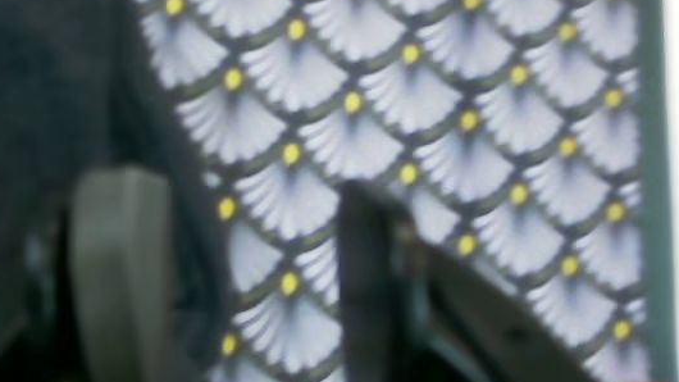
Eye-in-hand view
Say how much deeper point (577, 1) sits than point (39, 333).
It's 18.3 centimeters farther away.
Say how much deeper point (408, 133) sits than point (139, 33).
It's 5.0 centimeters farther away.
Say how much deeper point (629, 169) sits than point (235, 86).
It's 4.2 centimeters farther away.
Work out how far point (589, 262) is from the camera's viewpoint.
24.3 centimeters, roughly.
